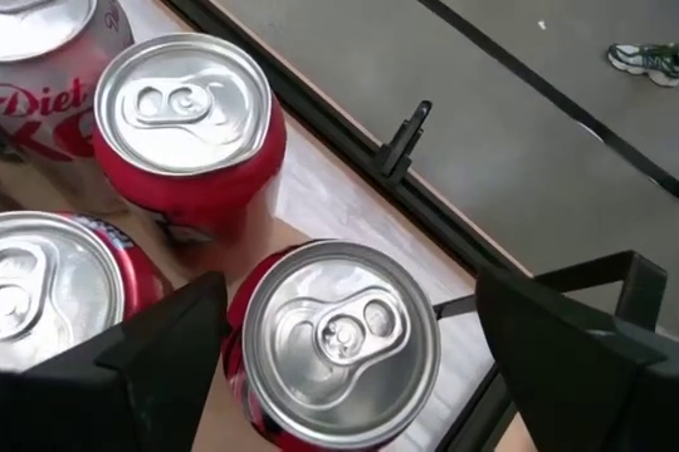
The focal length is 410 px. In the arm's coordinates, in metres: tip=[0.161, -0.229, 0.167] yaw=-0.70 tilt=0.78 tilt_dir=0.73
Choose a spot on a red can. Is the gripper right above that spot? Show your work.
Red can: pixel (332, 329)
Going straight down, the gripper lands at: (345, 296)
Gap right in the picture ~ -0.004 m
Gap up in the picture ~ -0.008 m
Picture right, in the arm's axes = (cos(yaw), sin(yaw)) = (cos(-0.70), sin(-0.70)) = (0.765, -0.644)
Picture up, in the arm's axes = (-sin(yaw), cos(yaw)) = (0.644, 0.765)
Move = gap right * picture right + gap up * picture up = -0.004 * (0.765, -0.644) + (-0.008) * (0.644, 0.765) = (-0.008, -0.004) m
Target = tip + move = (0.161, -0.229) + (-0.008, -0.004) = (0.153, -0.233) m
Length of the move = sqrt((-0.008)**2 + (-0.004)**2) = 0.009 m
Lined up (within 0.02 m)? 0.009 < 0.02, so yes
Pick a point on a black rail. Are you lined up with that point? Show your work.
Black rail: pixel (415, 126)
Going straight down, the gripper lands at: (345, 296)
Gap right in the picture ~ 0.089 m
Gap up in the picture ~ 0.166 m
Picture right, in the arm's axes = (cos(yaw), sin(yaw)) = (cos(-0.70), sin(-0.70)) = (0.765, -0.644)
Picture up, in the arm's axes = (-sin(yaw), cos(yaw)) = (0.644, 0.765)
Move = gap right * picture right + gap up * picture up = 0.089 * (0.765, -0.644) + 0.166 * (0.644, 0.765) = (0.175, 0.070) m
Target = tip + move = (0.161, -0.229) + (0.175, 0.070) = (0.336, -0.159) m
Length of the move = sqrt(0.175**2 + 0.070**2) = 0.188 m
Lined up (within 0.02 m)? 0.188 >= 0.02, so no
